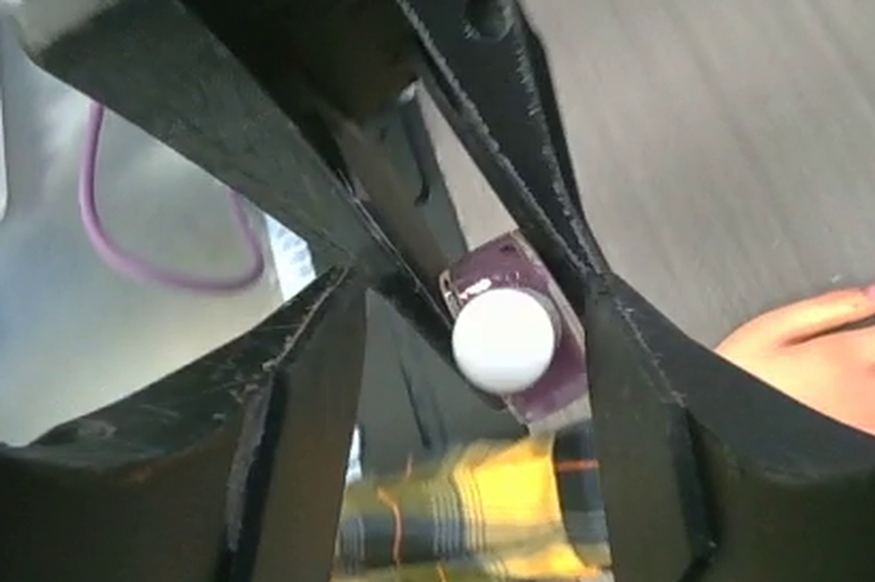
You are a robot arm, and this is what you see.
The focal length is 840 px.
- Is the separation between the white cap at (504, 329) and the tool tip below 2.2 inches?
- Yes.
